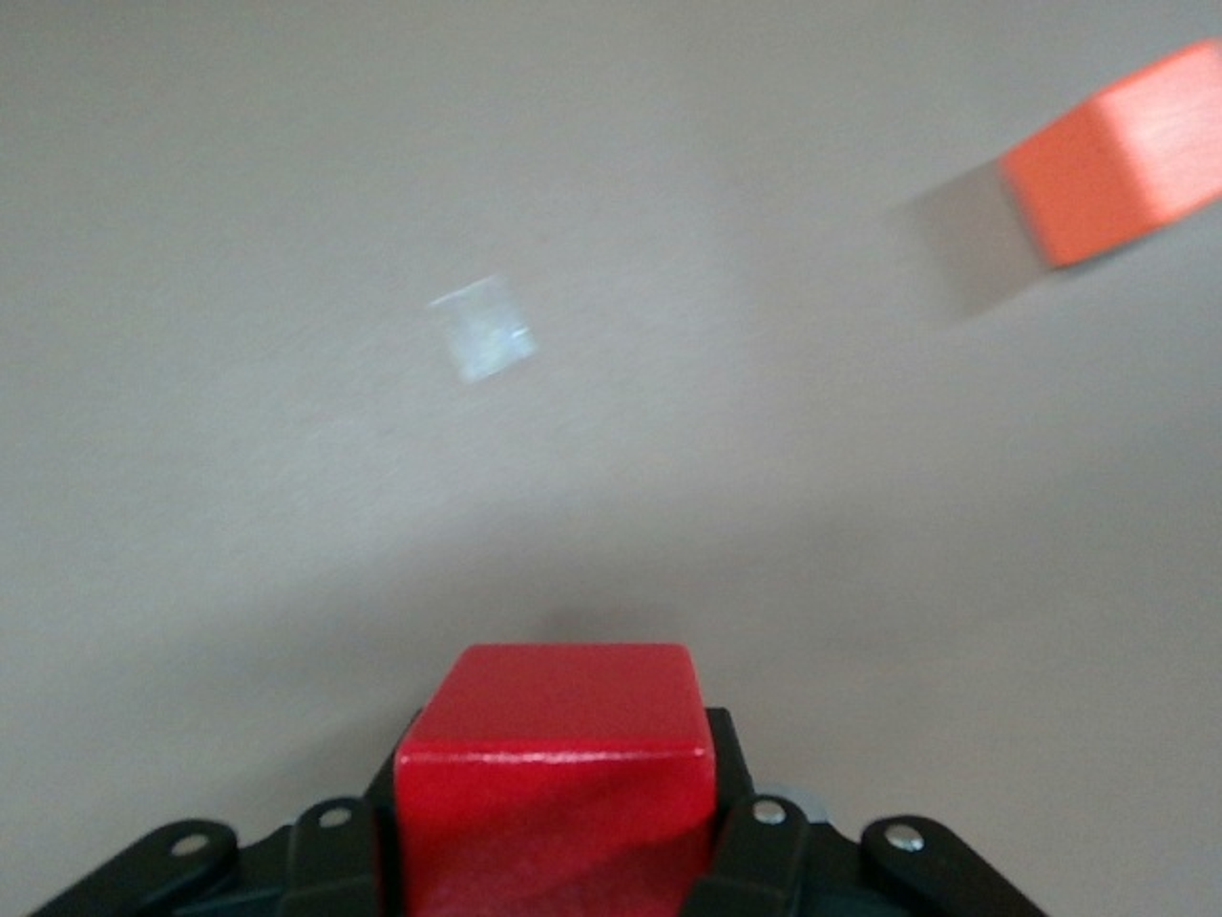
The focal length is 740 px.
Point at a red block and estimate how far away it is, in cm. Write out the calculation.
Location: (558, 784)
Edges: (396, 780), (715, 780)
Size in pixels = 715 - 396 = 319 px
Real size ~ 4.8 cm
Distance from the camera = focal length * real size / size in pixels = 740 * 4.8 / 319 = 11.1 cm
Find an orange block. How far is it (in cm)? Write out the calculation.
Location: (1121, 167)
Edges: (1103, 91), (1169, 222)
Size in pixels = sqrt((1169 - 1103)**2 + (222 - 91)**2) = 147 px
Real size ~ 4.8 cm
Distance from the camera = focal length * real size / size in pixels = 740 * 4.8 / 147 = 24.2 cm
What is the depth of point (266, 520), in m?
0.224
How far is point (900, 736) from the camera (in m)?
0.258
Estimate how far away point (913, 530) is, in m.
0.263
